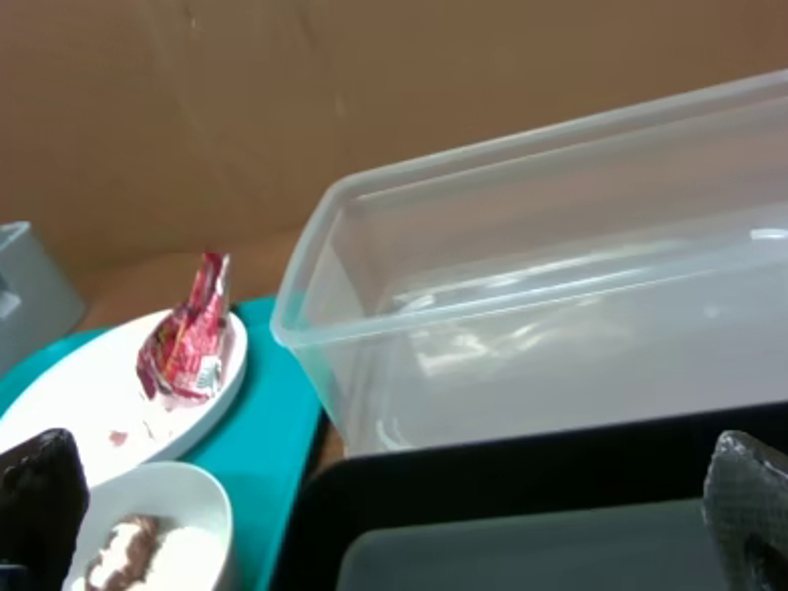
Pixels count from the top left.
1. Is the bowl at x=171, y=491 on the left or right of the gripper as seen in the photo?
left
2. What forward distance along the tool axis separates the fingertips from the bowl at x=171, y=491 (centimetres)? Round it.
about 17 cm
